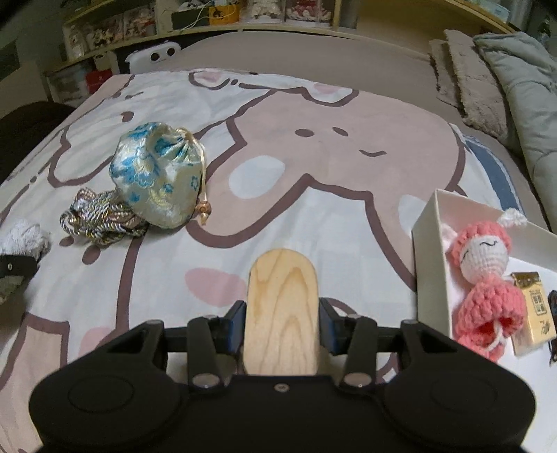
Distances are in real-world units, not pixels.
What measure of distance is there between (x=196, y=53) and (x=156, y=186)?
1.985 ft

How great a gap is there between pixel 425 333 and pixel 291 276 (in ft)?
0.253

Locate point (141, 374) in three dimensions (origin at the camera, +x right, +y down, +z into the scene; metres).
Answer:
(-0.035, 0.032, 0.050)

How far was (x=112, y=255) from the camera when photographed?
7.27 inches

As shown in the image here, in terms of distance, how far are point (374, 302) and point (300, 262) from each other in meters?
0.080

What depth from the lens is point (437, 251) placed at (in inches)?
6.29

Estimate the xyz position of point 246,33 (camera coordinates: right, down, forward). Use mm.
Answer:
(-127, -704, 660)

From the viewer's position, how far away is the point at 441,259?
0.149 m

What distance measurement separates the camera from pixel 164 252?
0.190m

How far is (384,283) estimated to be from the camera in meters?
0.194

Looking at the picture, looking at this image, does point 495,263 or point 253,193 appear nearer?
point 495,263

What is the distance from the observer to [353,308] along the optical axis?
18.0cm

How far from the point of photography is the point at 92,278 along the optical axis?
0.170 metres

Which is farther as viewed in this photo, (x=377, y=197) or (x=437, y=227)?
(x=377, y=197)

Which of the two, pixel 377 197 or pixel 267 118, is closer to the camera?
pixel 377 197

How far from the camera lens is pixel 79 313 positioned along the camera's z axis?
15.0cm

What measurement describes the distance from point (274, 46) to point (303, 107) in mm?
411
